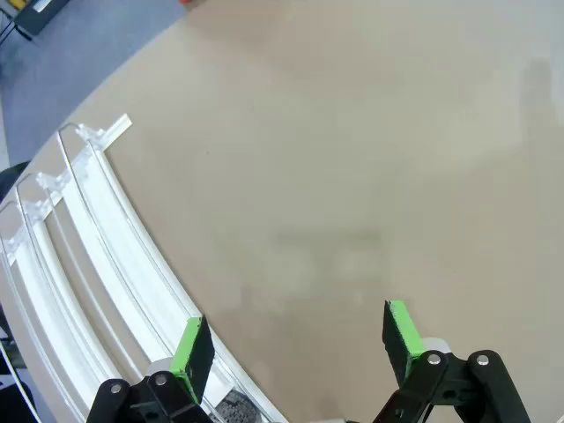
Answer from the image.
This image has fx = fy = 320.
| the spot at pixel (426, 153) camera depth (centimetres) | 24.2 |
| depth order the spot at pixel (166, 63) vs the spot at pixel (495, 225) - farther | spot at pixel (166, 63) |
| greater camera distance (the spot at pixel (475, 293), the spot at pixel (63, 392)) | spot at pixel (63, 392) |
